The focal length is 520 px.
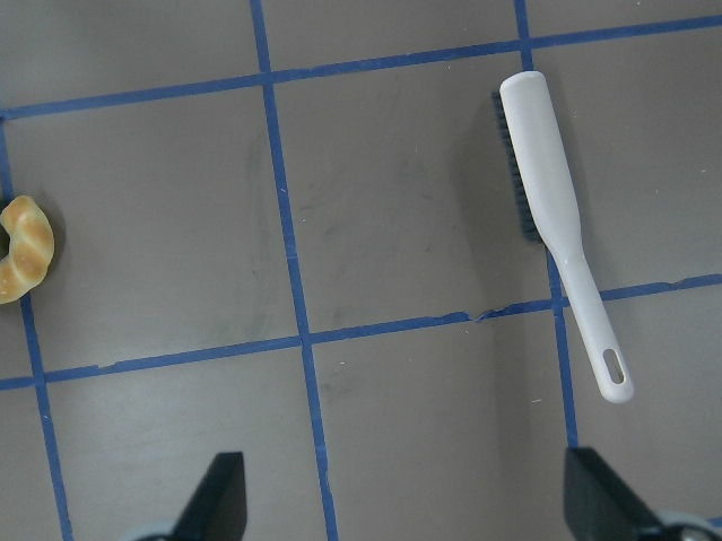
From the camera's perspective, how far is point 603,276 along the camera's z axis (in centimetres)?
48.7

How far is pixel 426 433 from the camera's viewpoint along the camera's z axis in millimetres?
493

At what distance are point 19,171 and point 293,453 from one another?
1.165 ft

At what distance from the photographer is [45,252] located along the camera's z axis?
0.46 m

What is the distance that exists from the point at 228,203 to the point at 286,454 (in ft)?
0.78

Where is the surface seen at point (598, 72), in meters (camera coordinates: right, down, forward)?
(0.217, -0.181, 0.472)

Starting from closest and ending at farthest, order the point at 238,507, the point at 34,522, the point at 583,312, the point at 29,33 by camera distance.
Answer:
the point at 238,507, the point at 583,312, the point at 29,33, the point at 34,522

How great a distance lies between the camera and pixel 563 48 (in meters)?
0.47

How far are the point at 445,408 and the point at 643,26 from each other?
39.6 cm

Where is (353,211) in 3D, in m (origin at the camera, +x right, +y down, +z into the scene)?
(-0.007, -0.054, 0.476)

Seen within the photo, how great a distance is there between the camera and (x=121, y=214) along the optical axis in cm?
47.1

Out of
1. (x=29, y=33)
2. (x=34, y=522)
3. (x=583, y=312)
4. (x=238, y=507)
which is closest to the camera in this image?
(x=238, y=507)

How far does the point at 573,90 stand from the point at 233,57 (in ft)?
1.01

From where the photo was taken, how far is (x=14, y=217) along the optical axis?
0.45 m

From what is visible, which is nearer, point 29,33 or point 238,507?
point 238,507

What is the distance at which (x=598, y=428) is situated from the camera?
1.629ft

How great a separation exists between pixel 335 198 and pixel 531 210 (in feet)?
0.56

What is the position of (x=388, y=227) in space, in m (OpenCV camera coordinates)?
(0.025, -0.039, 0.478)

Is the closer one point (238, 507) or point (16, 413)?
point (238, 507)

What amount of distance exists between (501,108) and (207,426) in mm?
397

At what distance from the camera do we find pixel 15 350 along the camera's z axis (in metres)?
0.48

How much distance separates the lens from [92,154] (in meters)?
0.47

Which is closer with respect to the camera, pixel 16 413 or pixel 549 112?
pixel 549 112
